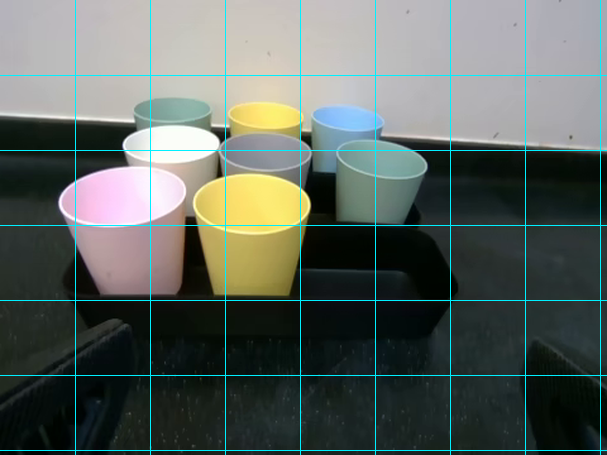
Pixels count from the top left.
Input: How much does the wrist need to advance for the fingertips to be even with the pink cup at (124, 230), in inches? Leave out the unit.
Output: 5.7
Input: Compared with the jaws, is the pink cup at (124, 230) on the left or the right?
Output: left
